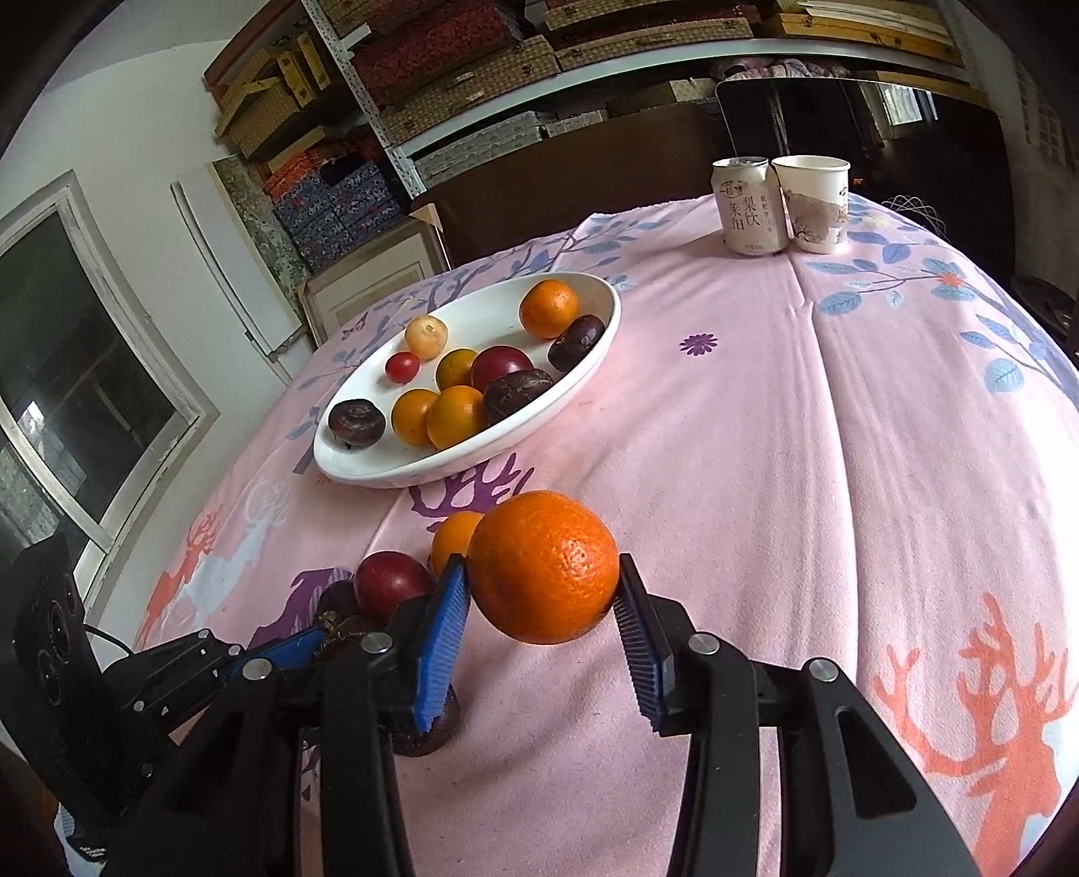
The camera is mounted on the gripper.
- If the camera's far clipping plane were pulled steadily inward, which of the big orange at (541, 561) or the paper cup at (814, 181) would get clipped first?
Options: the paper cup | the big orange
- the paper cup
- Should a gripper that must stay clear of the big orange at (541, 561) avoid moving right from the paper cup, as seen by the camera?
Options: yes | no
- no
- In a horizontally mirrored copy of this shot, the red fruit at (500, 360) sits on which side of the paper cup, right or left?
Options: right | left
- right
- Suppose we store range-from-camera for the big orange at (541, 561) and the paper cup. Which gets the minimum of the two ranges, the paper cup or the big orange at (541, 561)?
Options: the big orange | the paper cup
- the big orange
